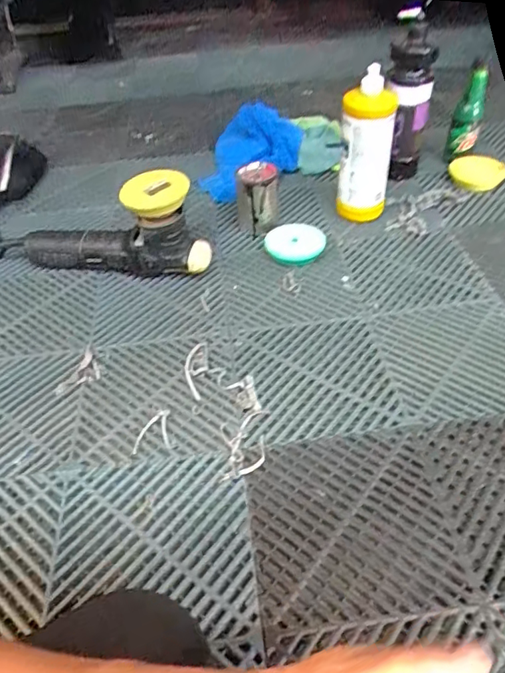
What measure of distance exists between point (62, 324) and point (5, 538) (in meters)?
0.345

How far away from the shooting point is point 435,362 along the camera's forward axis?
0.696m

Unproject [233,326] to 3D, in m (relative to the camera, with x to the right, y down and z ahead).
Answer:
(-0.028, -0.015, 0.765)

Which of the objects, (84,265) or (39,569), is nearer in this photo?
(39,569)

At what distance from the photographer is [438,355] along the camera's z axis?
705 millimetres

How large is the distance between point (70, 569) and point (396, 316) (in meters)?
0.528

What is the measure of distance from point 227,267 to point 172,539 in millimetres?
469

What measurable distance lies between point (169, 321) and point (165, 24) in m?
2.214

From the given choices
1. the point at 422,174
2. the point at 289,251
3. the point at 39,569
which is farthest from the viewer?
the point at 422,174

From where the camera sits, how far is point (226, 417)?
648 millimetres

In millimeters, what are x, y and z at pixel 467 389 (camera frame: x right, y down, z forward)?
(268, 67, 656)

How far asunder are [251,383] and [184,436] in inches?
4.40

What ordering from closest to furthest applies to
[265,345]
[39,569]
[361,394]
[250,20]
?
[39,569]
[361,394]
[265,345]
[250,20]

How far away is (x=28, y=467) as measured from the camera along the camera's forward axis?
0.608m

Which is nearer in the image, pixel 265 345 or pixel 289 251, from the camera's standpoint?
pixel 265 345

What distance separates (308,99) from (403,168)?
59.6 cm

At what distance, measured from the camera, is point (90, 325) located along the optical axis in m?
0.791

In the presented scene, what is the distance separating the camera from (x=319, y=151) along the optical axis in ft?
3.647

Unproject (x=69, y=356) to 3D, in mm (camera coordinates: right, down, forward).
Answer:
(-259, 28, 745)

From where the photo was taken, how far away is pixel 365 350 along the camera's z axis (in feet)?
2.357

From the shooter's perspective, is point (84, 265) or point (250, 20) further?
point (250, 20)

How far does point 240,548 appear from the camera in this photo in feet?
1.724

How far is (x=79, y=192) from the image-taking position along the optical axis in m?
1.172
